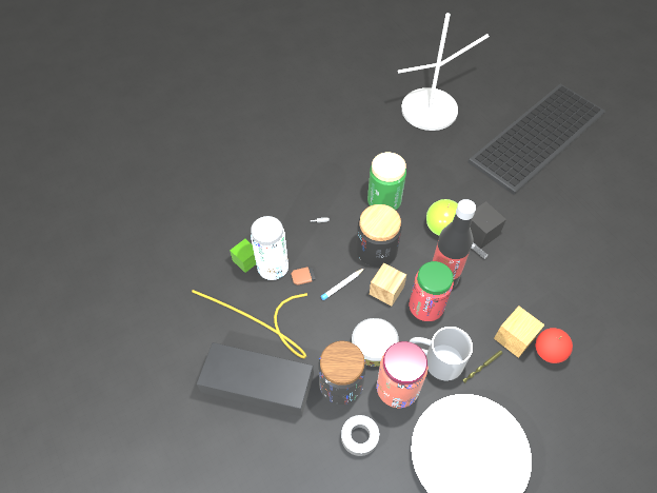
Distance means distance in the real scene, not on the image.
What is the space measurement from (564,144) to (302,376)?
0.813 meters

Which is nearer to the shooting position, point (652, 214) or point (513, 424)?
point (513, 424)

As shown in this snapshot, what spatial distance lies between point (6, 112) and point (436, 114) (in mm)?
1015

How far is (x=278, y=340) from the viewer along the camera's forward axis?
42.36 inches

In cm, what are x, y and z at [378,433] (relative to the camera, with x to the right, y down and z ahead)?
(8.4, 31.3, 96.2)

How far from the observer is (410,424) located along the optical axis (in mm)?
989

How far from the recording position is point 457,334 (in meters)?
1.017

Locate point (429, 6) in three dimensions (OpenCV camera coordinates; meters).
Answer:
(0.279, -0.663, 1.626)

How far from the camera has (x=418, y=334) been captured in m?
1.082

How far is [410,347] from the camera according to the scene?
934 mm

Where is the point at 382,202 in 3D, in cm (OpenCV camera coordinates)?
(11.2, -9.0, 120.2)

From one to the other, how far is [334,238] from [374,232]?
14.2 centimetres

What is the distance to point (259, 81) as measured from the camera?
1.460m

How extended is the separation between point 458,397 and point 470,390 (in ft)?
0.128

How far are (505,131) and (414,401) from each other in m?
0.691

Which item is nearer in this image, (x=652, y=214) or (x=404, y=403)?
(x=404, y=403)

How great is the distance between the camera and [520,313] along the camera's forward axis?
1.043 metres

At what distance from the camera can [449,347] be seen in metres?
1.063

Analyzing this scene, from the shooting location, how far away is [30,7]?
161.9cm

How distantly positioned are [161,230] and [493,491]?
803mm
